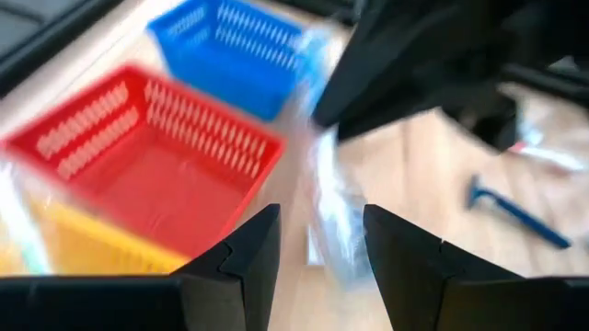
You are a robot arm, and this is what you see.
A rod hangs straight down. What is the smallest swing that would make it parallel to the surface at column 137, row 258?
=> ~10°.
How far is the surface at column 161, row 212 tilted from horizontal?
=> ~1°.
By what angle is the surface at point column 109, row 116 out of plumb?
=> ~10°.
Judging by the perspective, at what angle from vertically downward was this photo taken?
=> ~37°.
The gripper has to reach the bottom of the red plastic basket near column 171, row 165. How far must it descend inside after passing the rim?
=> ~5 centimeters.
